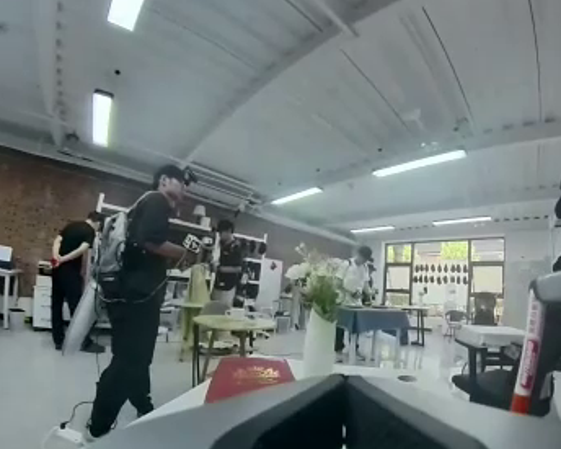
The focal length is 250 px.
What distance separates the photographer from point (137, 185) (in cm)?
432.9

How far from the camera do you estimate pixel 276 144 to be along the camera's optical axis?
353.0 cm

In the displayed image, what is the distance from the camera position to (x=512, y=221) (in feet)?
12.05

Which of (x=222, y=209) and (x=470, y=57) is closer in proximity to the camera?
(x=470, y=57)

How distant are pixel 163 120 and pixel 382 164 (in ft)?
10.02

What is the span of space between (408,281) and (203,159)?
441.0cm

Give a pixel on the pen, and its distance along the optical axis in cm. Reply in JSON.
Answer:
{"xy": [527, 351], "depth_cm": 13.3}

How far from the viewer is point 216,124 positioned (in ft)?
9.98

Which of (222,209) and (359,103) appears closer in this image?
(359,103)

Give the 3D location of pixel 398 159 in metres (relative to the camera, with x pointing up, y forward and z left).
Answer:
(0.966, 3.185, -1.620)

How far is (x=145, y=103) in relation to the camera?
2.87 metres

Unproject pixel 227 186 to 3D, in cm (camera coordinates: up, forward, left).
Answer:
(70.7, 474.7, 100.0)

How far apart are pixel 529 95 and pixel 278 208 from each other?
4400mm

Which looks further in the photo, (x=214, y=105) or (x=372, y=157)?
(x=372, y=157)

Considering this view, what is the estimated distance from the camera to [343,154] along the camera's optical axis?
351.5 centimetres

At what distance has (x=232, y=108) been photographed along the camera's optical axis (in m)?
2.73

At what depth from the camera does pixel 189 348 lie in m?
3.00

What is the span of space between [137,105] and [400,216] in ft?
14.99
